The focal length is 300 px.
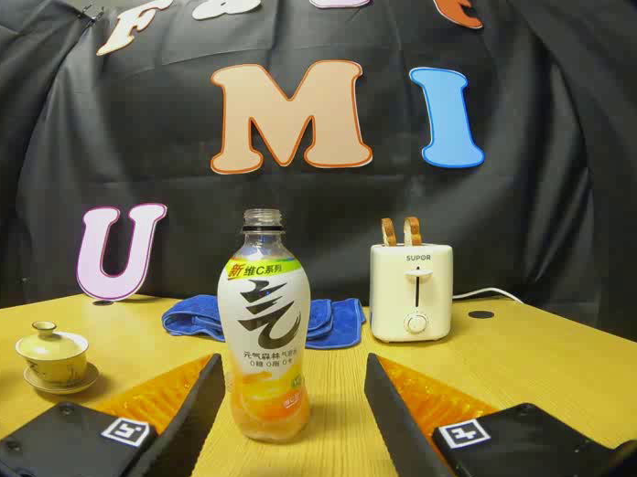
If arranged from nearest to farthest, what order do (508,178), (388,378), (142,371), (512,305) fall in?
(388,378) < (142,371) < (512,305) < (508,178)

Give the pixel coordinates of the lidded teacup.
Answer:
[53, 351]

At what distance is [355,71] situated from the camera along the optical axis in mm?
664

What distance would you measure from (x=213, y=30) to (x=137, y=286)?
2.966 ft

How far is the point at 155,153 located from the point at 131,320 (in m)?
0.52

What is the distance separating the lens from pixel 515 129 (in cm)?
66.3

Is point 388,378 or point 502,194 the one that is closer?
point 388,378

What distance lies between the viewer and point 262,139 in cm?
67.2

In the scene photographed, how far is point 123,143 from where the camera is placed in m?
0.73

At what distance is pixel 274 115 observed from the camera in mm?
661

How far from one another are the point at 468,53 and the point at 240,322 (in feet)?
3.31

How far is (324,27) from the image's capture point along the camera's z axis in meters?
0.66

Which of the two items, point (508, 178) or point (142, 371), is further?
point (508, 178)

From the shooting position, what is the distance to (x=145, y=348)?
38.2cm

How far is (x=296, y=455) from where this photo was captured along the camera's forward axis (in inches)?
7.09

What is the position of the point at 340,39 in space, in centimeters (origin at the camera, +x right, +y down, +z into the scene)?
(7.2, -64.5, 66.5)

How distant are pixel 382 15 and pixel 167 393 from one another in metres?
1.07

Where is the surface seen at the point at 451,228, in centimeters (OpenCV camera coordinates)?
(33.9, -2.6, 69.7)
